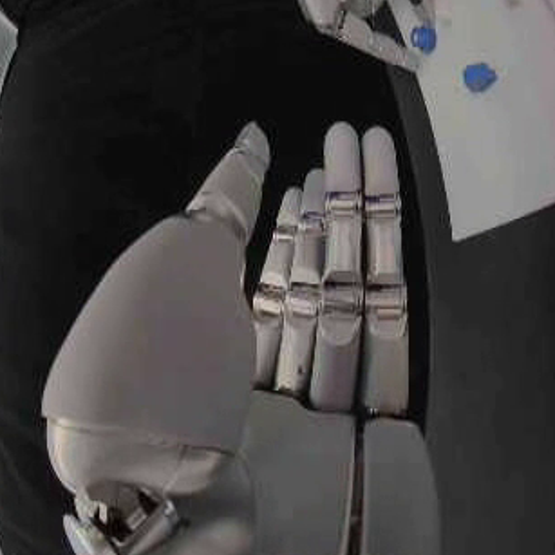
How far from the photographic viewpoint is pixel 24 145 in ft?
2.052

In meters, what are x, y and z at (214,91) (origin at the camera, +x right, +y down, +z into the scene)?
(-0.183, -0.468, 0.666)

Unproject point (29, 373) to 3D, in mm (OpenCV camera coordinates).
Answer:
(-808, 295, 531)

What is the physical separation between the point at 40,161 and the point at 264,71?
924 mm

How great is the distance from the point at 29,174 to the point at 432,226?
1.262m

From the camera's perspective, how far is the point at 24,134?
627 millimetres

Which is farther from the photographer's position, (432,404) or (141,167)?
(141,167)

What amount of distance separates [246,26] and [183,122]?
1.249 ft

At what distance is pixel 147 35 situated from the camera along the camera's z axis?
680 millimetres

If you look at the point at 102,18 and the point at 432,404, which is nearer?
the point at 432,404

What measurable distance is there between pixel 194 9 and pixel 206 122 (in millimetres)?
466

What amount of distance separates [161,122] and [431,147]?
0.739 meters

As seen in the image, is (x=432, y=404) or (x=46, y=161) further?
(x=46, y=161)

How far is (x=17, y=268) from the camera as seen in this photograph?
60.5cm

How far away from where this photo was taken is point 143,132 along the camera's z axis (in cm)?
65.7

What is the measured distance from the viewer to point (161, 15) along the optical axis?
2.255ft

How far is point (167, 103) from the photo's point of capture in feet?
2.178

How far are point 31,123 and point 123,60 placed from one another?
521 mm

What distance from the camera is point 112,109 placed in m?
0.659

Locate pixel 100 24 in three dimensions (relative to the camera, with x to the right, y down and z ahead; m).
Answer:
(-0.770, -0.936, 0.681)

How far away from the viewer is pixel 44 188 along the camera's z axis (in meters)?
0.630
